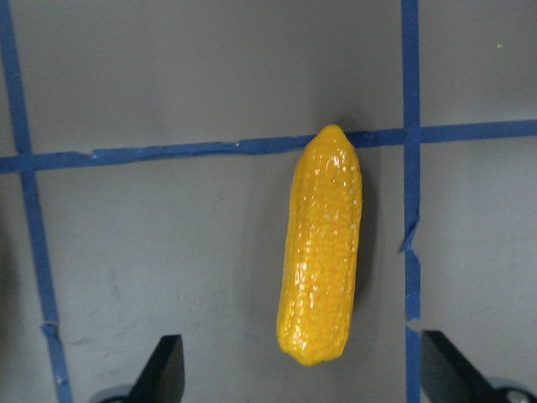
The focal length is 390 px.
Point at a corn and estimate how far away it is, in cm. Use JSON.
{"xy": [322, 252], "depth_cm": 20.4}
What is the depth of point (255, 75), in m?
0.215
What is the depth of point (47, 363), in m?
0.241
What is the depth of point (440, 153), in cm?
22.3
